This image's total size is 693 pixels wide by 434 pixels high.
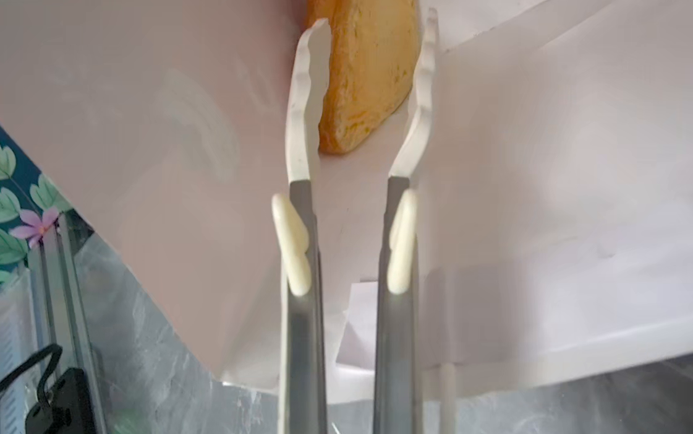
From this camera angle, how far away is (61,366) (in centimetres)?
39.7

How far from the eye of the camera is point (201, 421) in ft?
0.946

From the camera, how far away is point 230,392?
11.26 inches

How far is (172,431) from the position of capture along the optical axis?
298 millimetres

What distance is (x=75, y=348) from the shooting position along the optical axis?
40.0 cm

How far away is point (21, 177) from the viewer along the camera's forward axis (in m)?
0.494

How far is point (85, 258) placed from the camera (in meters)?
0.464

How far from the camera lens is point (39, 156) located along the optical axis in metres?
0.098

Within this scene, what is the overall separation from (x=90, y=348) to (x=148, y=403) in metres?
0.113

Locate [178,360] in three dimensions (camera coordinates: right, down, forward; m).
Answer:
(-0.135, 0.109, 0.326)

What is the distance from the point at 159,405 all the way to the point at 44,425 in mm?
126

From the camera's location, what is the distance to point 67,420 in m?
0.344

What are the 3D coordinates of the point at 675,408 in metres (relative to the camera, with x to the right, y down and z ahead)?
(0.139, 0.076, 0.167)

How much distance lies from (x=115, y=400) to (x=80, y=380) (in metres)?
0.051

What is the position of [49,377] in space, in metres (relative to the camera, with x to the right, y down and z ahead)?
(-0.287, 0.146, 0.389)
